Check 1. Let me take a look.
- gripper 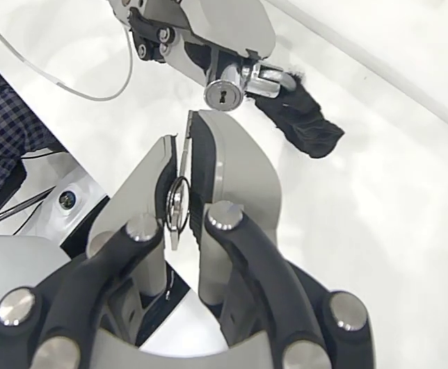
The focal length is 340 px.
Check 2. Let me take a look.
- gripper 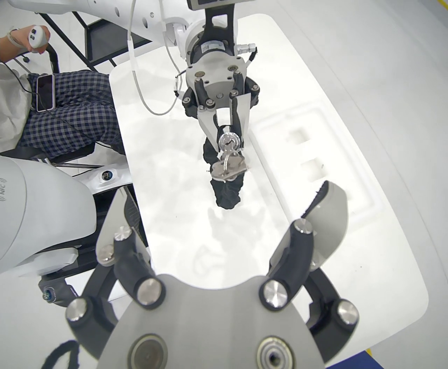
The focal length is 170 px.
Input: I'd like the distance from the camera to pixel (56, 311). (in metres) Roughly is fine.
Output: 1.00 m.
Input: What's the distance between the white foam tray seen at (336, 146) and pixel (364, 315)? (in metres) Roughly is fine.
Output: 0.40 m.
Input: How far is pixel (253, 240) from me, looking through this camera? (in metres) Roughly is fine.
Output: 0.40 m.
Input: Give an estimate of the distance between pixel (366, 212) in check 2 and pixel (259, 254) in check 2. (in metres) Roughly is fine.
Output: 0.27 m.
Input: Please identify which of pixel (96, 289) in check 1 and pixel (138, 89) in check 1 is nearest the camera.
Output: Pixel (96, 289) in check 1.
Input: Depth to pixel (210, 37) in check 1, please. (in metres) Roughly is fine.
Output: 0.15 m.
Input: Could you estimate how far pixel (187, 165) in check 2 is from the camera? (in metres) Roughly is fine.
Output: 0.46 m.
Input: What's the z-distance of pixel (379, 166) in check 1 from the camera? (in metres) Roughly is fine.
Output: 0.39 m.
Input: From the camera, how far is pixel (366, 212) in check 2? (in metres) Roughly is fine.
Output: 0.36 m.
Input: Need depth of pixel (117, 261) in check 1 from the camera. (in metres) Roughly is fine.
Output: 0.08 m.
